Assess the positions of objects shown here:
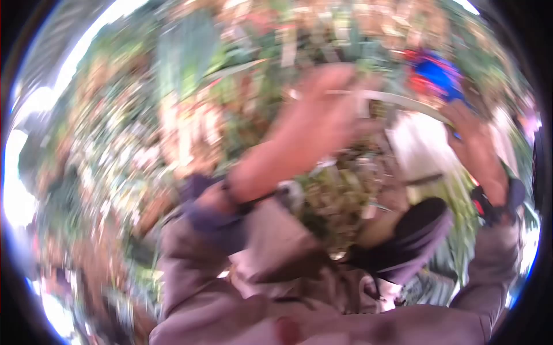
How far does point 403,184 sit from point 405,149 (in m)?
0.142

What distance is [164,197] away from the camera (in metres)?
0.918

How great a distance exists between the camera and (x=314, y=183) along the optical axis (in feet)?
1.987

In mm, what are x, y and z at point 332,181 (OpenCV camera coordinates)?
(198, 35, 600)

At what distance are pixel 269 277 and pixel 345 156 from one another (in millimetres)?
647

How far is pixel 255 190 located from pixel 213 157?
0.699 meters

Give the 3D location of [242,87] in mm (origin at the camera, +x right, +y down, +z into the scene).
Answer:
(-179, -455, 863)

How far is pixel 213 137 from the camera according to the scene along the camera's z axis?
798 millimetres

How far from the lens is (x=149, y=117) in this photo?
0.960 metres

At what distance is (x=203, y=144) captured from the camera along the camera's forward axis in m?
0.779

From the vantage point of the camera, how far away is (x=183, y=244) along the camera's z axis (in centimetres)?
21.2

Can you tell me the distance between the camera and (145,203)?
913 millimetres

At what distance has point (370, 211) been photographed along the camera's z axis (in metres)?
0.732

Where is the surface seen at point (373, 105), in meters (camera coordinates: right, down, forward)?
(0.556, -0.378, 0.850)

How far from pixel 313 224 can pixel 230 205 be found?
0.433 metres

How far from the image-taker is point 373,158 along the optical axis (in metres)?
0.785
